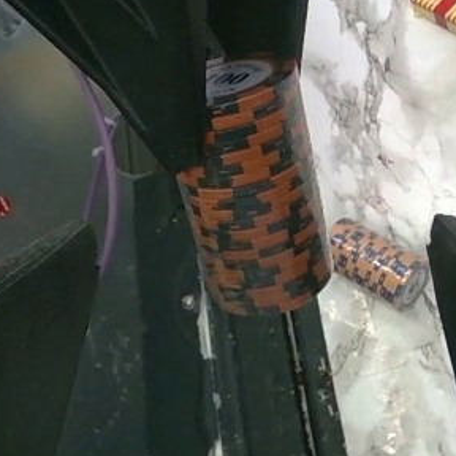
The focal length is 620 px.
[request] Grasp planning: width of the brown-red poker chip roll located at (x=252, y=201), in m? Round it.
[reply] Something like 0.04 meters.
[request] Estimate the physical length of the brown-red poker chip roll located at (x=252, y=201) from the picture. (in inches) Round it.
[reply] It's 3 inches long.
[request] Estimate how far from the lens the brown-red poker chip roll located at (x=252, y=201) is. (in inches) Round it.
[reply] Maybe 6 inches.
